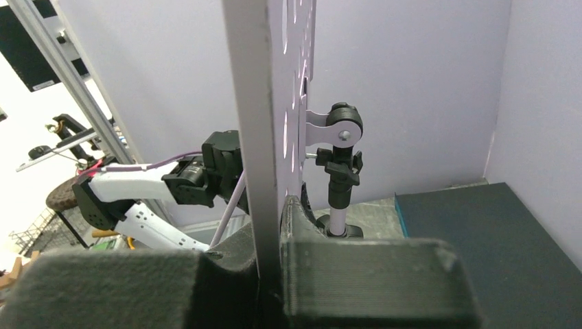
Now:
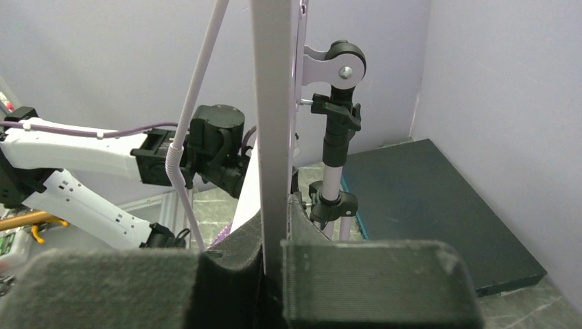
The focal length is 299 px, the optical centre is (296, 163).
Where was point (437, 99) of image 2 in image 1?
[514, 140]
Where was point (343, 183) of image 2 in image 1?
[402, 223]
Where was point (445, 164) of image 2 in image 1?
[522, 213]
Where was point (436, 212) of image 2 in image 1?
[507, 268]
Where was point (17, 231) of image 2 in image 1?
[117, 236]
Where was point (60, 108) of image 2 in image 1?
[156, 139]
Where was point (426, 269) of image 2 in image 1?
on the gripper
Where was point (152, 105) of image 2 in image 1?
hidden
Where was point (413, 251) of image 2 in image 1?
on the gripper
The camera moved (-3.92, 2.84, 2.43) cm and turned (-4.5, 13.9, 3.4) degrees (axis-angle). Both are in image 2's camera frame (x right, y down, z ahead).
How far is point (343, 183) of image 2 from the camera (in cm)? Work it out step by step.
Match in image 1: (402, 223)
Lens distortion: small
With the camera's turn undone = (402, 223) rotated by (4.5, -13.9, -3.4) degrees = (327, 192)
Disparity in x = 327 − 343 = -16 px
Pixels from centre = 327 − 296 = 31 px
Depth = (focal length × move right − pixels from centre × move ahead) / disparity = (299 × (-3.92) − 31 × 2.43) / (-16) = (-1172.08 − 75.33) / (-16) = -1247.41 / (-16) = 78.0 cm
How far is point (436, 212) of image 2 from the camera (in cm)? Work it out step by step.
Match in image 1: (507, 268)
Lens distortion: small
With the camera's turn undone = (507, 268) rotated by (4.5, -13.9, -3.4) degrees = (414, 222)
Disparity in x = 414 − 436 = -22 px
Pixels from centre = 414 − 296 = 118 px
Depth = (focal length × move right − pixels from centre × move ahead) / disparity = (299 × (-3.92) − 118 × 2.43) / (-22) = (-1172.08 − 286.74) / (-22) = -1458.82 / (-22) = 66.3 cm
